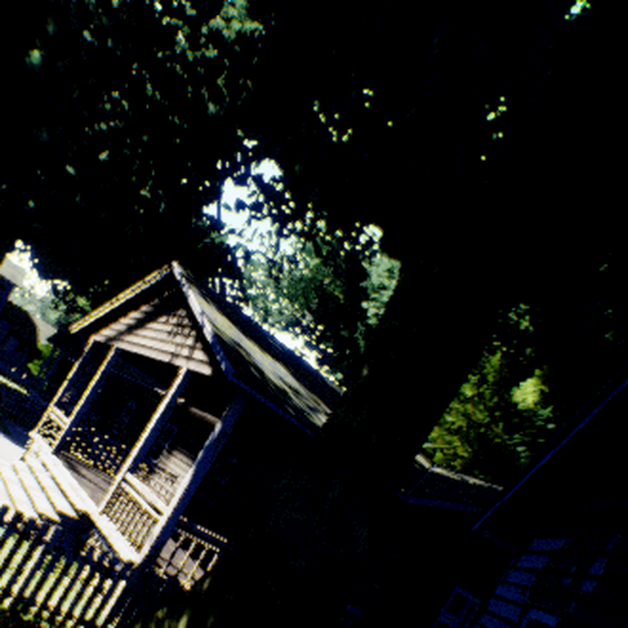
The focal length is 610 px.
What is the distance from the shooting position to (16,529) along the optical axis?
7.03 m

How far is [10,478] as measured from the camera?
12.7 metres

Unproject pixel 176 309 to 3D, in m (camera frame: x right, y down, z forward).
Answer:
(-3.36, -0.04, 14.47)

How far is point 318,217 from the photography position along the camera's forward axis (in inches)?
653

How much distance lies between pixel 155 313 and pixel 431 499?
8.17m

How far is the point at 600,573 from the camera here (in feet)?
18.5

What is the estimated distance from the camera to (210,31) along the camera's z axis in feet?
32.0

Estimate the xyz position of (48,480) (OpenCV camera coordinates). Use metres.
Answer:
(-6.18, 3.85, 12.95)

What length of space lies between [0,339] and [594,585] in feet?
198

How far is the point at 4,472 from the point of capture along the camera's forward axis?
13.0m

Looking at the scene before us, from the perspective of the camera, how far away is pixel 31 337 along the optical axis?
56.5 metres

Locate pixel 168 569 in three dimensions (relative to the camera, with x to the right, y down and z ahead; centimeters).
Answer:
(-267, 471, 1029)

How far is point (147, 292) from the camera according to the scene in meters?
15.7

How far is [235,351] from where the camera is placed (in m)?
10.6
